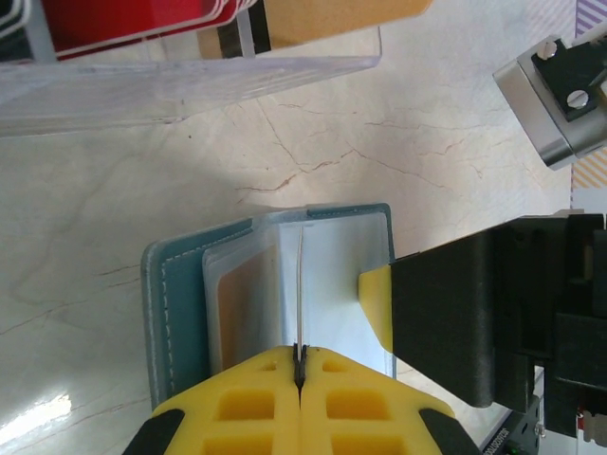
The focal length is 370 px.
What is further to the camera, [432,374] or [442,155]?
[442,155]

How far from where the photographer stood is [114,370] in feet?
0.369

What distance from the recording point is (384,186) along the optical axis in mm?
197

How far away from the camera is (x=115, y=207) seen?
110 mm

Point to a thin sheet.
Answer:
(300, 284)

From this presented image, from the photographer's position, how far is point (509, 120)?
307 mm

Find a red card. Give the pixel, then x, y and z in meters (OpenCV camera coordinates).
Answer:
(122, 19), at (-0.029, -0.035, 0.062)

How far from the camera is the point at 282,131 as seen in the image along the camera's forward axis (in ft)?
0.490

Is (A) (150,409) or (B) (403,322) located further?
(B) (403,322)

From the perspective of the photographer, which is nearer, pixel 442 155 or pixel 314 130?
pixel 314 130

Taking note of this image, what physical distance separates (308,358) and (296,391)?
1.4cm

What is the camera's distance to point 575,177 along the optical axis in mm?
504

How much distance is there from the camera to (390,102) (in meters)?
0.196

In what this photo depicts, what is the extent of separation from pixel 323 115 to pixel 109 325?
117 mm

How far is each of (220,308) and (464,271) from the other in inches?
3.22

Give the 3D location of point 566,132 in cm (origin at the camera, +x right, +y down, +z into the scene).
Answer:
(9.3, -3.3, 12.8)

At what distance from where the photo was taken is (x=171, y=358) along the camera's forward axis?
0.288ft

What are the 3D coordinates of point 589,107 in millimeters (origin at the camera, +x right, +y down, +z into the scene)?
(95, -40, 121)

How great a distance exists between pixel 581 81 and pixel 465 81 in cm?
14.3

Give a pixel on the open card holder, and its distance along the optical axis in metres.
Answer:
(180, 313), 0.090 metres
